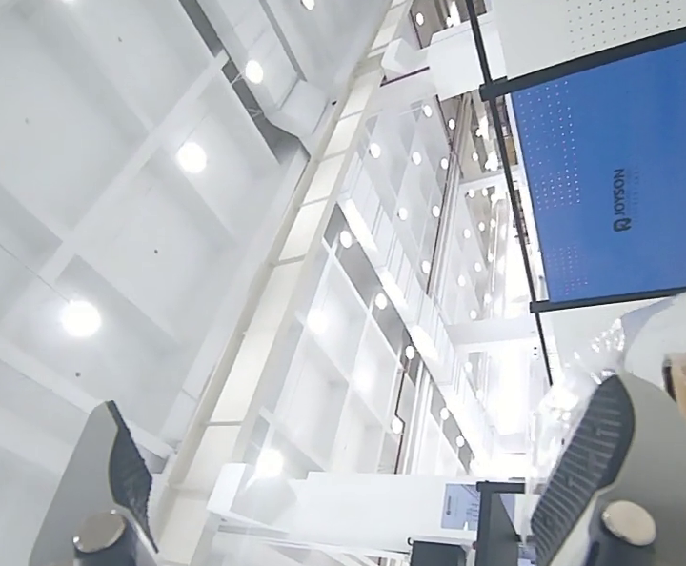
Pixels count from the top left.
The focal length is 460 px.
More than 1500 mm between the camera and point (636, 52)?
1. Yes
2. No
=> 1.
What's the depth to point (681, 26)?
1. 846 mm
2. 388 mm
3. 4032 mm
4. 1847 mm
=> 4.
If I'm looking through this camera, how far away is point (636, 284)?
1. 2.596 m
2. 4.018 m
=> 1.
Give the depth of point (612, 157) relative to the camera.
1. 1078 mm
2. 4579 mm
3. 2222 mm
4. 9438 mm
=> 3.
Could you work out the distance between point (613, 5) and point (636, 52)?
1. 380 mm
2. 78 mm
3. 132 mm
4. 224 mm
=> 4.
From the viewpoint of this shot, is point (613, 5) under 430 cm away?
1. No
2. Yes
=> 2.
